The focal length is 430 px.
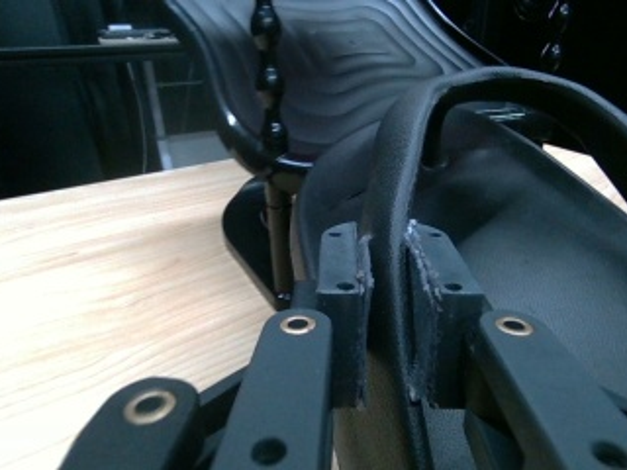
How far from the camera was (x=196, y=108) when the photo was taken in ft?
5.911

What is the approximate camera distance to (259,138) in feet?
0.830

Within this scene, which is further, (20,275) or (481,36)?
(481,36)

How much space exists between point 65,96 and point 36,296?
1.446 m

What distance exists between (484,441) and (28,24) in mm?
1791

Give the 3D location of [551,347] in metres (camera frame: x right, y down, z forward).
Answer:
(0.037, 0.018, 0.064)

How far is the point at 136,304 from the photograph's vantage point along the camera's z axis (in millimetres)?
312

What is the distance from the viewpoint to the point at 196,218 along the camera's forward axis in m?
0.436

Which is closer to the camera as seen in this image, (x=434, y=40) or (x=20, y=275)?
(x=20, y=275)

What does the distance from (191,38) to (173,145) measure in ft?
4.775

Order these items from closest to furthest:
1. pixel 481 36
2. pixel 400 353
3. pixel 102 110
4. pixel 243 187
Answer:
pixel 400 353 < pixel 243 187 < pixel 481 36 < pixel 102 110

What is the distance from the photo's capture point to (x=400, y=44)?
0.390 meters

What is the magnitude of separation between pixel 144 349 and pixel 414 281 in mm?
229

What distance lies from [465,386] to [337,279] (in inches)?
1.23

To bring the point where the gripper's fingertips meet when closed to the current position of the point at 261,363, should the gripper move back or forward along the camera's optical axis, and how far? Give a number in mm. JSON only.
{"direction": "back", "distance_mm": 49}

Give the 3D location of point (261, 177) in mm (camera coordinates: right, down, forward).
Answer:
(-30, -34, 254)

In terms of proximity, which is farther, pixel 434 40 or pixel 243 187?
pixel 243 187

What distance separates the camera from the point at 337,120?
29.5cm

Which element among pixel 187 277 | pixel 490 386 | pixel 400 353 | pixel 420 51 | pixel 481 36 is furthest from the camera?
pixel 481 36

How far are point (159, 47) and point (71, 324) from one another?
90.8 cm

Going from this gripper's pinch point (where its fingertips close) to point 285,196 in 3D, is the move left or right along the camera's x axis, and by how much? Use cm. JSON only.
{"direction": "left", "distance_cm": 3.4}

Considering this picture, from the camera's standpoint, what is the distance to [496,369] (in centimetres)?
6.3

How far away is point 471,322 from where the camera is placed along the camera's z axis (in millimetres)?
76

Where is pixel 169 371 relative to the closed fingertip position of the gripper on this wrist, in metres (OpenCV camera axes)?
(-0.100, 0.072, 0.140)

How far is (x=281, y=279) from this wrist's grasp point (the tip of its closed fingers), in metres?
0.182

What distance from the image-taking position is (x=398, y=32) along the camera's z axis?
15.87 inches

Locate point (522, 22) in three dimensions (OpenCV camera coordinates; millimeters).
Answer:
(725, -739, 1427)
